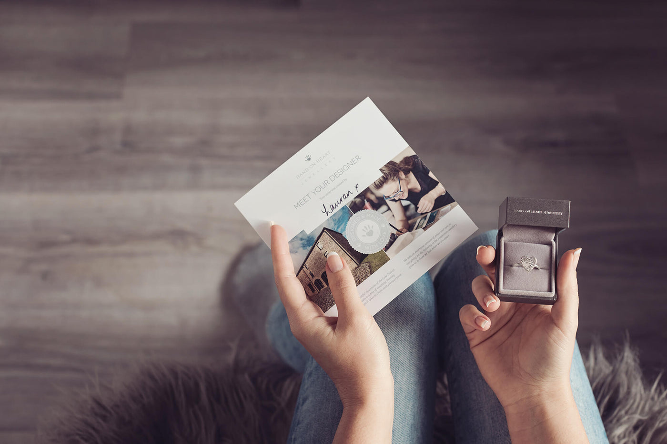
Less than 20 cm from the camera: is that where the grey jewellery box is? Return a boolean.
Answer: False
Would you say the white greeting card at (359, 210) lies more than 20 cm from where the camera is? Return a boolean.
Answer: True
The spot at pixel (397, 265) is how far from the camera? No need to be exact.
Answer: Approx. 46 cm
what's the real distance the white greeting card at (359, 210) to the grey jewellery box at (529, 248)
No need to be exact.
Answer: Approx. 15 cm
